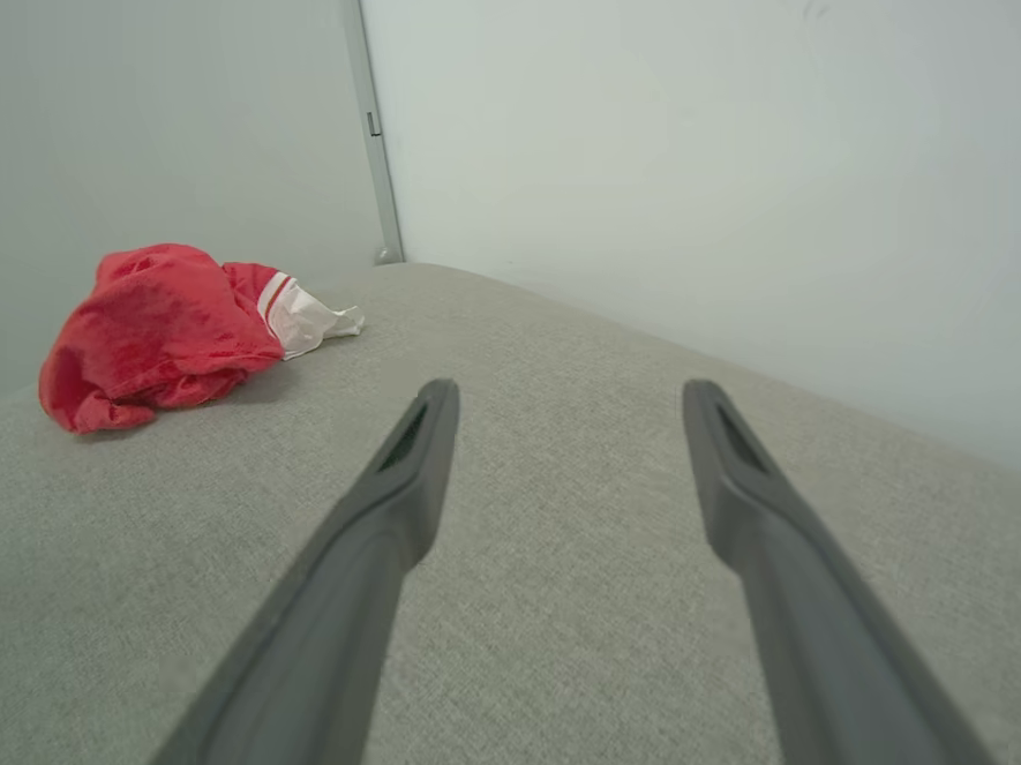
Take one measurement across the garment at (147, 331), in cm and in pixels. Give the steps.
True span ~ 19.1 cm
Endpoints: (41, 369), (297, 280)
Span in the image = sqrt((297 - 41)**2 + (369 - 280)**2) = 271 px
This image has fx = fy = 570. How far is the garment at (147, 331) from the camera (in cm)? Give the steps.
Depth = focal length * true span / span in the image = 570 * 19.1 / 271 = 40.2 cm
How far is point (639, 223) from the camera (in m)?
0.659
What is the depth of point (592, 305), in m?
0.761
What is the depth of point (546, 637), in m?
0.235
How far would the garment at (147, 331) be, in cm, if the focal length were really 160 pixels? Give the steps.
Depth = focal length * true span / span in the image = 160 * 19.1 / 271 = 11.3 cm
